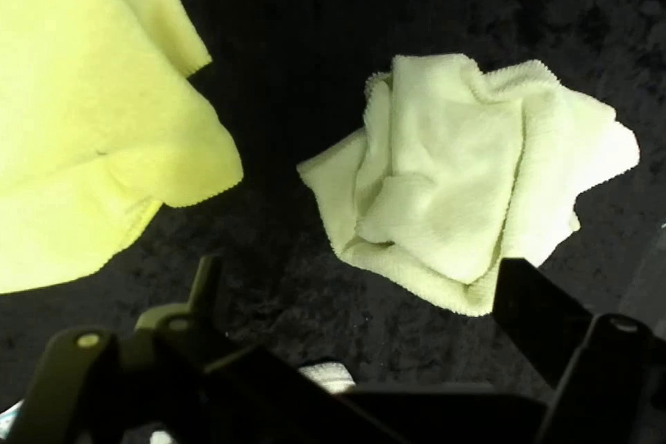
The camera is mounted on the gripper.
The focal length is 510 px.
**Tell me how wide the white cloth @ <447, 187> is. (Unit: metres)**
About 0.128 metres.

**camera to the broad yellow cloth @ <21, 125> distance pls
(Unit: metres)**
The broad yellow cloth @ <21, 125> sits about 0.218 metres away.

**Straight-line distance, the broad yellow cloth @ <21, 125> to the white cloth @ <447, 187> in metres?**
roughly 0.197 metres

